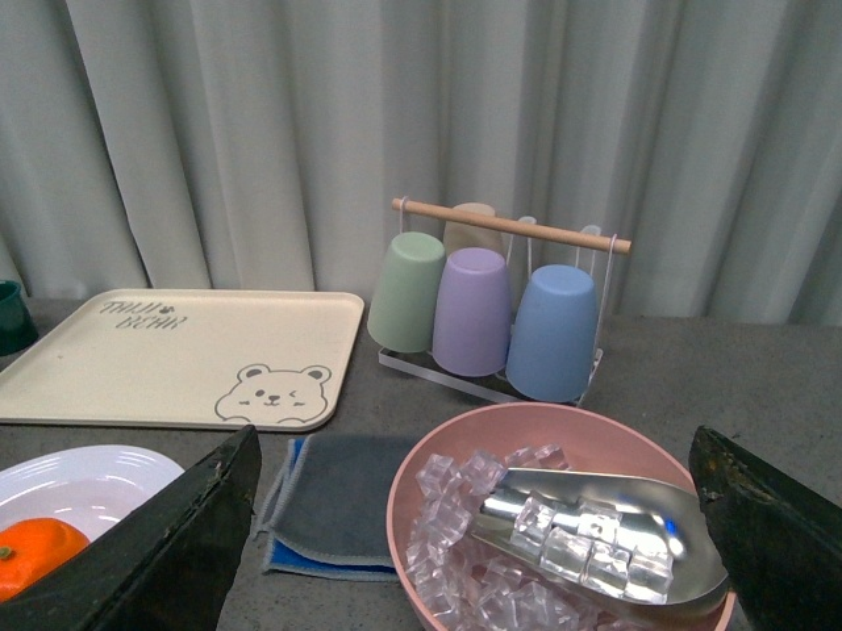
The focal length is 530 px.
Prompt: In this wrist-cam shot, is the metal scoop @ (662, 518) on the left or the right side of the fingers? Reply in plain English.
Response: right

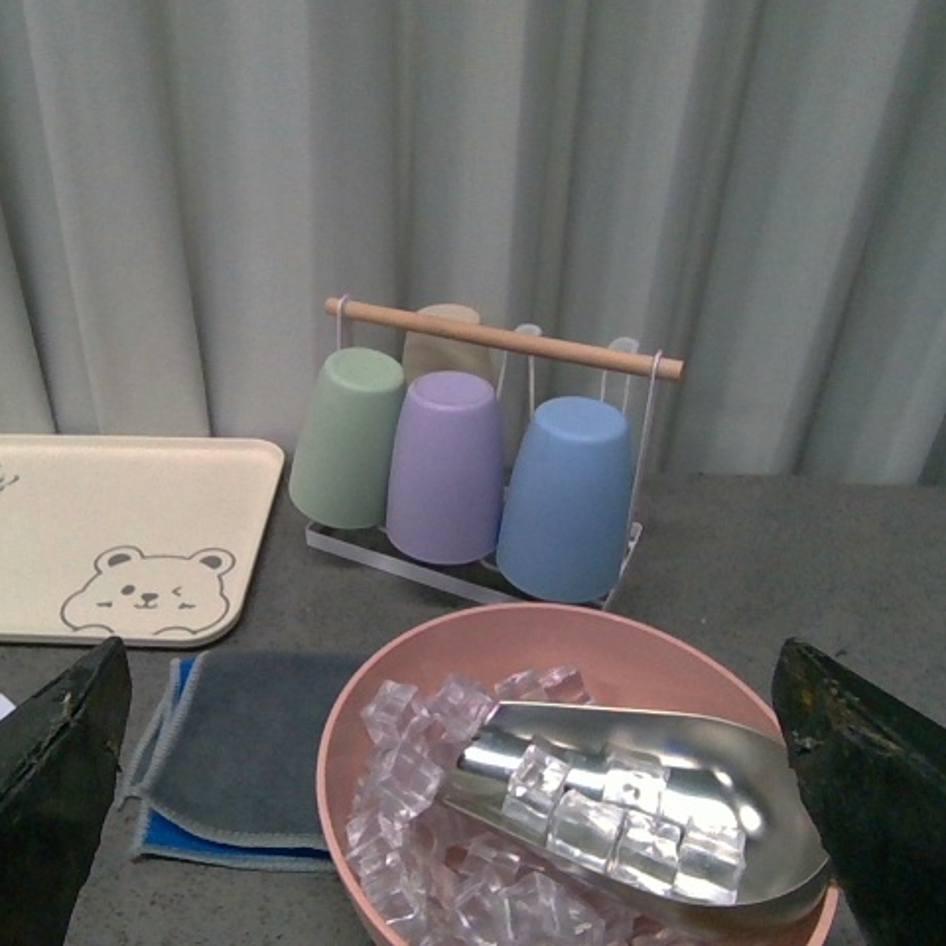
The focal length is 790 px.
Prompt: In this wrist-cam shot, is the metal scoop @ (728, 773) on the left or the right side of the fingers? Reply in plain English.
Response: right

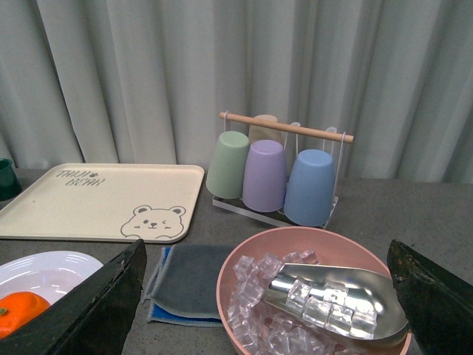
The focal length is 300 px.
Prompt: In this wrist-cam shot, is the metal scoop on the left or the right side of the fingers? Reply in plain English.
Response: right

